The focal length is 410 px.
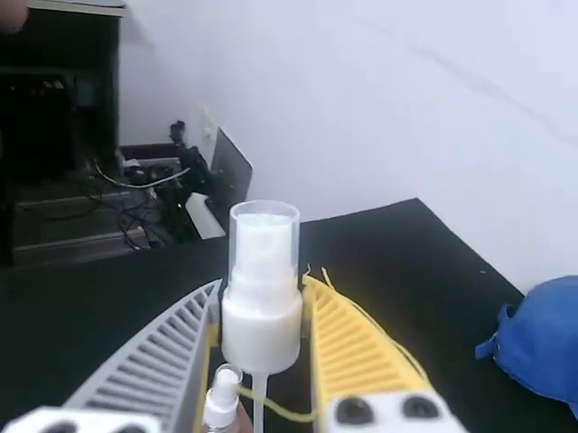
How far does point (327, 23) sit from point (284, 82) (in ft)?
0.69

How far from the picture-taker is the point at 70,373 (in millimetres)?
406

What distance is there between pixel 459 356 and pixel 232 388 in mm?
349

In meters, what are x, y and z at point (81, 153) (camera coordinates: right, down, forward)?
(-0.805, -0.234, 1.689)

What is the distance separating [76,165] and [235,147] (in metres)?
0.77

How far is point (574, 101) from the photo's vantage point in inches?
21.03

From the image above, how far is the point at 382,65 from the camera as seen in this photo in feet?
2.61

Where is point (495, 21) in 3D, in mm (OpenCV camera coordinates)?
(318, -279, 604)

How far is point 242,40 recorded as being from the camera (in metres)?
1.21

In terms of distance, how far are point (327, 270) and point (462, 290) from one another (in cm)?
21.2

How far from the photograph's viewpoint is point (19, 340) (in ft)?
1.38

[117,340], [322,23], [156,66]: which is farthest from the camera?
[156,66]

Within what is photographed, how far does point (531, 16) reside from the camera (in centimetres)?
56.2

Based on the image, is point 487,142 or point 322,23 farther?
point 322,23

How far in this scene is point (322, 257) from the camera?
0.61m

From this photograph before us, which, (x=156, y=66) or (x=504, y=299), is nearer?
(x=504, y=299)

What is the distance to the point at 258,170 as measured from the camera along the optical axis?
1268mm

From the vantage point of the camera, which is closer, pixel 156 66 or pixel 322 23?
pixel 322 23

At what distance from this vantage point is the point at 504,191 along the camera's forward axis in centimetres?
63.5

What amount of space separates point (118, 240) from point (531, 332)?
135.3 cm

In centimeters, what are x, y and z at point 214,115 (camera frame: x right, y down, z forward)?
(-22.9, -34.0, 147.1)

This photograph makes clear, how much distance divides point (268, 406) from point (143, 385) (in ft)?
1.24

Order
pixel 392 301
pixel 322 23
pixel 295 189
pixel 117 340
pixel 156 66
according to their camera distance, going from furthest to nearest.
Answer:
pixel 156 66 > pixel 295 189 > pixel 322 23 > pixel 392 301 > pixel 117 340
